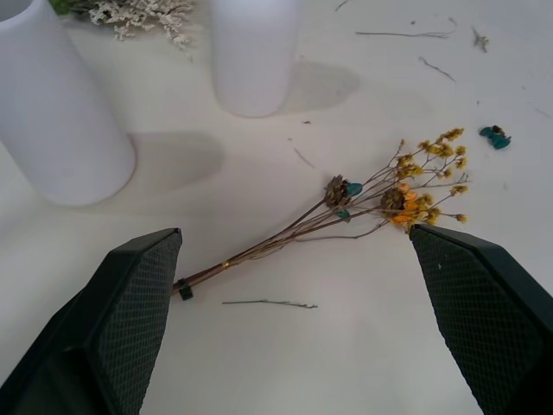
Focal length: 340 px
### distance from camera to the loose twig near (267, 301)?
I'd say 0.246 m.

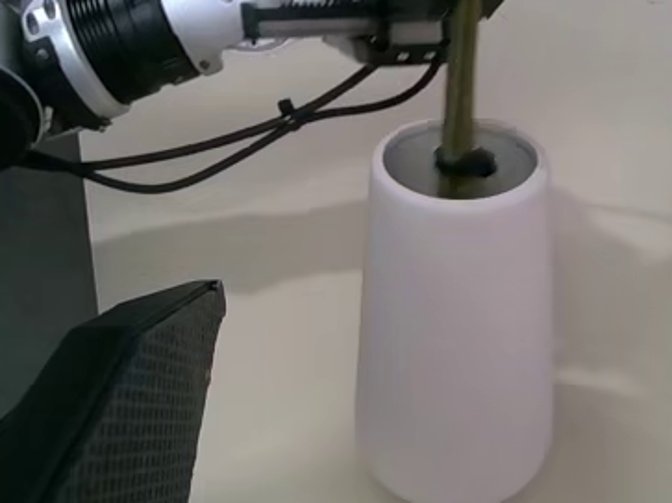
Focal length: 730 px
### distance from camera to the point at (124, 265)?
I'd say 0.405 m.

